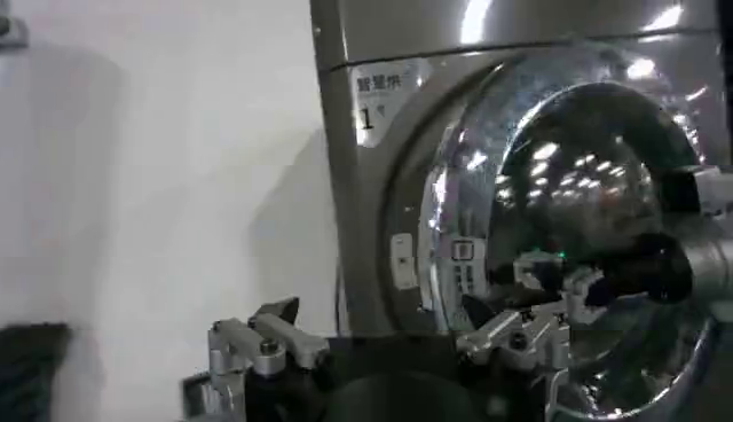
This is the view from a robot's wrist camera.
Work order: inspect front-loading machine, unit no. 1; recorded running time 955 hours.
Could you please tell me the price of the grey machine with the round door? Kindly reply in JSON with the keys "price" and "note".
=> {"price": null, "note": "The price can't be told from the photo."}
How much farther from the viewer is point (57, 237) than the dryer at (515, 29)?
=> approximately 0.61 meters
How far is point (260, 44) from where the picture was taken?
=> approximately 1.28 meters
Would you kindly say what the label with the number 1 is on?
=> On the front of the grey machine.
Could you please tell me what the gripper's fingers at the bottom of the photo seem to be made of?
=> They seem to be made mostly of silver-coloured metal, with some black parts.
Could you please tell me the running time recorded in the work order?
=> 955 hours
